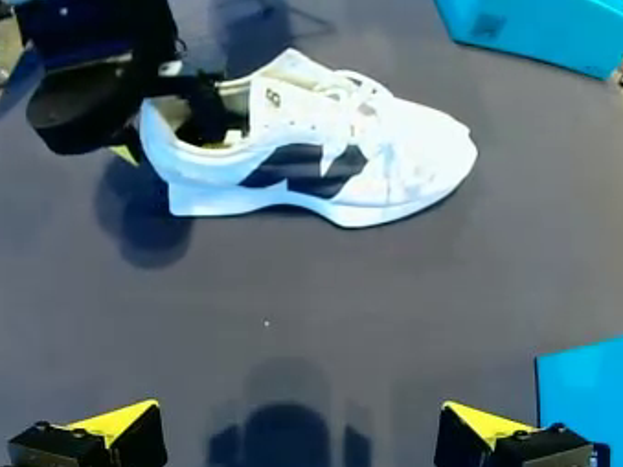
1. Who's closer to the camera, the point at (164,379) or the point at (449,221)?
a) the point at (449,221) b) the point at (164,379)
b
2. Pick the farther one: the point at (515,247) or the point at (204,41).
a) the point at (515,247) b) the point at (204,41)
b
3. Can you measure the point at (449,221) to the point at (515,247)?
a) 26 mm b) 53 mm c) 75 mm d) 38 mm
c
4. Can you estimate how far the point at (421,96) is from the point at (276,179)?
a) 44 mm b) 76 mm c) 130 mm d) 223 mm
d
